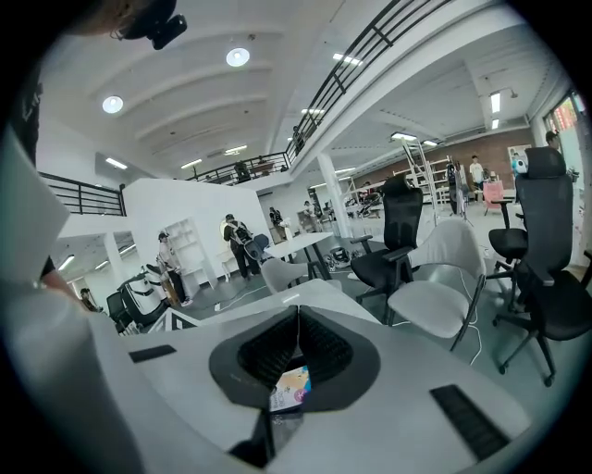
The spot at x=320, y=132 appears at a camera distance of 2.78 m.
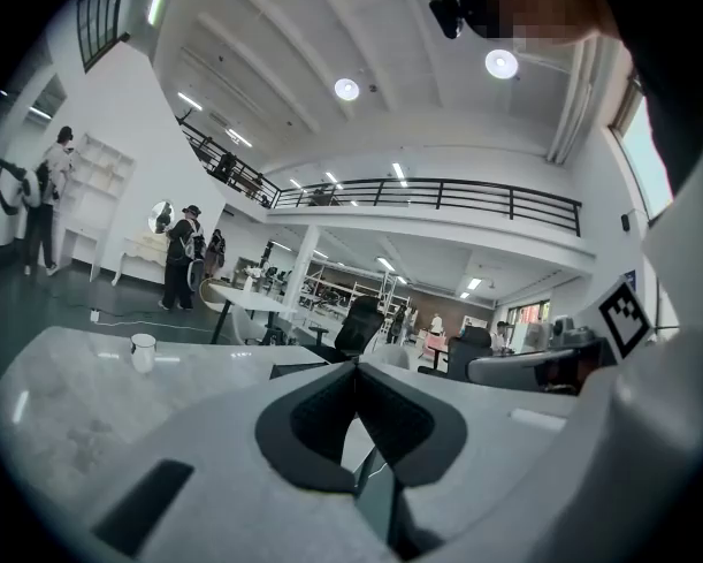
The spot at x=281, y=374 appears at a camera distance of 0.52 m.
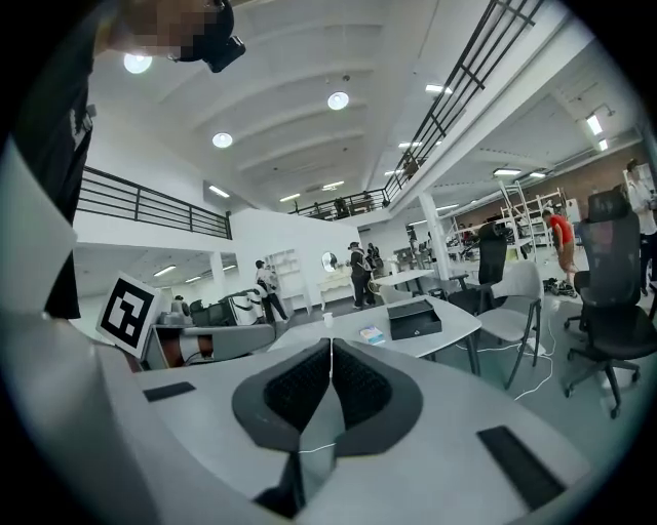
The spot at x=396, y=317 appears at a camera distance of 0.78 m.
